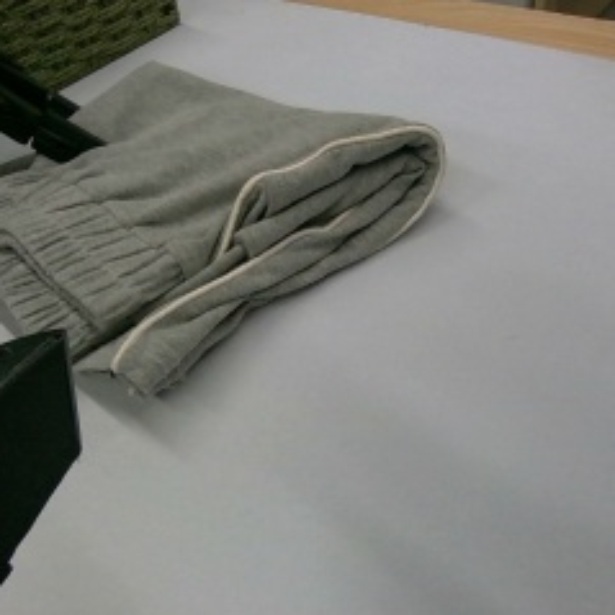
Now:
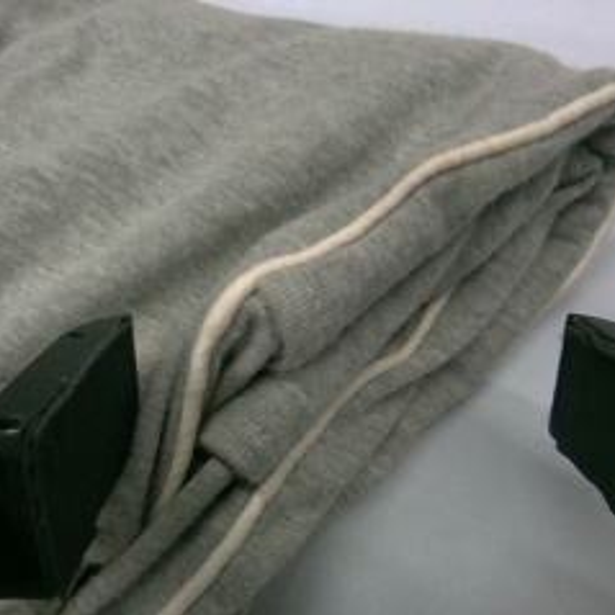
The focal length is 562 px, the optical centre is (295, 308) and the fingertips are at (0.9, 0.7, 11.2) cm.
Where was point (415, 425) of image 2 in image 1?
[328, 266]
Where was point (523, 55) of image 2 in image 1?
[395, 120]
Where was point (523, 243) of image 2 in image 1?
[385, 194]
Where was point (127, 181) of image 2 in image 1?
[223, 160]
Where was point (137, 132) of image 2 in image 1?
[231, 143]
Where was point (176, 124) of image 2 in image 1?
[247, 142]
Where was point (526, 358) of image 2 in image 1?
[390, 253]
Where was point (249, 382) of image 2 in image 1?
[256, 219]
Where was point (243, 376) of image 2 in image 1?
[253, 216]
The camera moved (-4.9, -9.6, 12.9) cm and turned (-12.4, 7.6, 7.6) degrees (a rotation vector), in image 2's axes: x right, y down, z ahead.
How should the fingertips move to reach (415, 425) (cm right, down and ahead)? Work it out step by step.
In image 1: (328, 266)
Lens distortion: small
With the camera's turn undone = (328, 266) rotated by (12.4, -7.6, -7.6) degrees = (239, 140)
Parallax in y = 140 − 425 = -285 px
Pixels from centre = 140 − 308 = -168 px
Depth = (focal length × move down − pixels from centre × move ahead) ÷ parallax = (562 × (-9.6) − (-168) × 12.9) ÷ (-285) = (-5395.2 − (-2167.2)) ÷ (-285) = -3228 ÷ (-285) = 11.3 cm
Right of the camera = (x − centre x) × depth ÷ focal length = (415 − 295) × 11.3 ÷ 562 = 2.4 cm
Down from the camera = (y − centre y) × depth ÷ focal length = (425 − 308) × 11.3 ÷ 562 = 2.4 cm
From the fingertips = (right, down, depth) − fingertips = (2.4, 2.4, 11.3) − (0.9, 0.7, 11.2) = (1.5, 1.7, 0.1) cm
Between the fingers? maybe
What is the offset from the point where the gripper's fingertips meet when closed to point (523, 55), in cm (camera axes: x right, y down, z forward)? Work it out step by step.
In image 1: (395, 120)
Lens distortion: small
With the camera's turn undone = (395, 120) rotated by (12.4, -7.6, -7.6) degrees = (289, -33)
Parallax in x = 289 − 523 = -234 px
Pixels from centre = 289 − 295 = -6 px
Depth = (focal length × move right − pixels from centre × move ahead) ÷ parallax = (562 × (-4.9) − (-6) × 12.9) ÷ (-234) = (-2753.8 − (-77.4)) ÷ (-234) = -2676.4 ÷ (-234) = 11.4 cm
Right of the camera = (x − centre x) × depth ÷ focal length = (523 − 295) × 11.4 ÷ 562 = 4.6 cm
Down from the camera = (y − centre y) × depth ÷ focal length = (55 − 308) × 11.4 ÷ 562 = -5.1 cm
From the fingertips = (right, down, depth) − fingertips = (4.6, -5.1, 11.4) − (0.9, 0.7, 11.2) = (3.7, -5.8, 0.2) cm
Between the fingers? no
